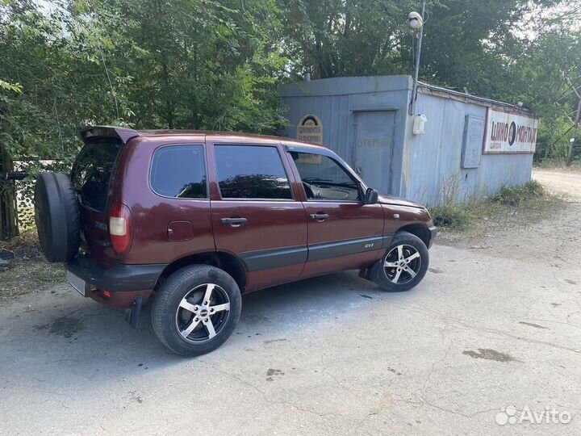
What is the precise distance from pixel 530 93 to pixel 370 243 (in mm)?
10797

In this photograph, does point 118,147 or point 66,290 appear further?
point 66,290

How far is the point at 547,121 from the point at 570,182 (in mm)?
7776

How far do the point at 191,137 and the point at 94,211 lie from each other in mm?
976

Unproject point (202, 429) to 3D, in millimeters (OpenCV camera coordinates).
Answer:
(-552, 1323, 2719)

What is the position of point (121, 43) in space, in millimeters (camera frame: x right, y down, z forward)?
(-2228, -2303, 5738)

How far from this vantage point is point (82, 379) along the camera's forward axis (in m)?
3.25

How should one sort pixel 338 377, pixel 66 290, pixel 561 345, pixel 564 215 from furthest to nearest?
pixel 564 215 → pixel 66 290 → pixel 561 345 → pixel 338 377

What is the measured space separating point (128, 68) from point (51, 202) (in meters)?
3.22

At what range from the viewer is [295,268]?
4.21 metres

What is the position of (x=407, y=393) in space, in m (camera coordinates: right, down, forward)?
(0.84, 1.27, 3.14)

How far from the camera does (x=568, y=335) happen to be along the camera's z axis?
13.7 ft

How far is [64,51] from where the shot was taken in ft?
17.9

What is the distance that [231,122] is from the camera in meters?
7.00

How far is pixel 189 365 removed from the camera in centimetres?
348

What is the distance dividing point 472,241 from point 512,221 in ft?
8.57

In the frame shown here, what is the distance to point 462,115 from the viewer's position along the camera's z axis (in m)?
10.0

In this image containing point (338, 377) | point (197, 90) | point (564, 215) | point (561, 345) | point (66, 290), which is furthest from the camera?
point (564, 215)

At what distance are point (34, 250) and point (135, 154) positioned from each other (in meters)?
3.73

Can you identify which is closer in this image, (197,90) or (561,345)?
(561,345)

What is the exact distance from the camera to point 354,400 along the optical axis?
10.00ft

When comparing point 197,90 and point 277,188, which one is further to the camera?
point 197,90

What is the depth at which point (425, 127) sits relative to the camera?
28.9 feet
